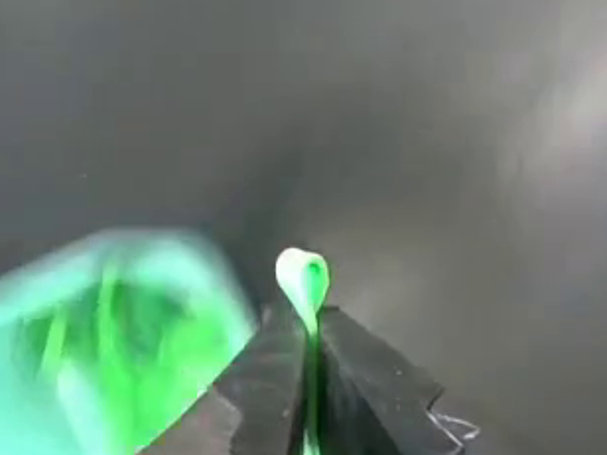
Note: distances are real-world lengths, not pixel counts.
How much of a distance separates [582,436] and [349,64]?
15.4cm

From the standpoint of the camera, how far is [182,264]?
8.82 inches

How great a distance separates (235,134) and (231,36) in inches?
1.35

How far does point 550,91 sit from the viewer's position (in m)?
0.214

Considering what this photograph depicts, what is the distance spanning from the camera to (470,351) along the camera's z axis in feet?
0.763

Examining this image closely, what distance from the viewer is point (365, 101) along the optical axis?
0.221m

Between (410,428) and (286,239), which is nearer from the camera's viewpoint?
(410,428)

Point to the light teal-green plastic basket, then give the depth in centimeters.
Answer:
(89, 351), 23.3 centimeters

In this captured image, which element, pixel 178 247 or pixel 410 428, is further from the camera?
pixel 178 247

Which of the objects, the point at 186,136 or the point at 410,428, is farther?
the point at 186,136

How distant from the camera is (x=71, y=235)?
24.1cm

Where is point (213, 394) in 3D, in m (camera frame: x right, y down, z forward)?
(-0.010, 0.019, 0.072)

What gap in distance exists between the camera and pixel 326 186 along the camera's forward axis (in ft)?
0.745

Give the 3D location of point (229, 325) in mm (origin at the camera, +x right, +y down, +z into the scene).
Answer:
(-26, 34, 220)

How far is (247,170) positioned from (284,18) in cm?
5.4

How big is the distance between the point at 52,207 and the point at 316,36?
119 mm

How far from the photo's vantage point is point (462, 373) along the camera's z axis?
23.4cm

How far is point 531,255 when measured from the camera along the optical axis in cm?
22.4

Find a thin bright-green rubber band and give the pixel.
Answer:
(302,280)
